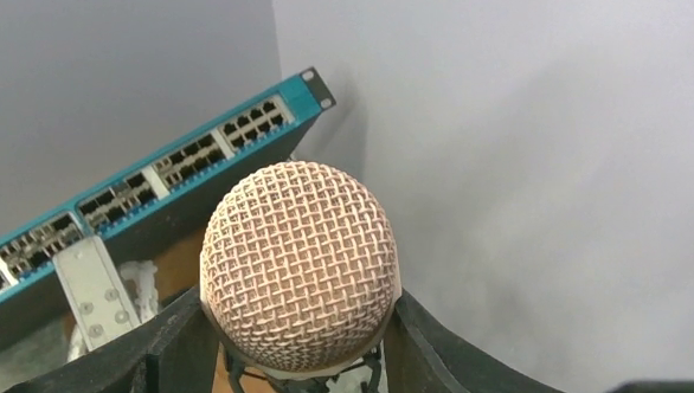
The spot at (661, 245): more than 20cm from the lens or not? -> yes
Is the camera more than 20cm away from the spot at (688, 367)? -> yes
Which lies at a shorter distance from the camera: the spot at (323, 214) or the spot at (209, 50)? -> Between the spot at (209, 50) and the spot at (323, 214), the nearer to the camera turns out to be the spot at (323, 214).
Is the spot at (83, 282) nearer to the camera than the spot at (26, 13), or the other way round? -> The spot at (26, 13) and the spot at (83, 282) differ in depth, and the closer of them is the spot at (83, 282).
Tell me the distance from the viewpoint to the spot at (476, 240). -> The camera sees the spot at (476, 240) at a depth of 45.3cm.
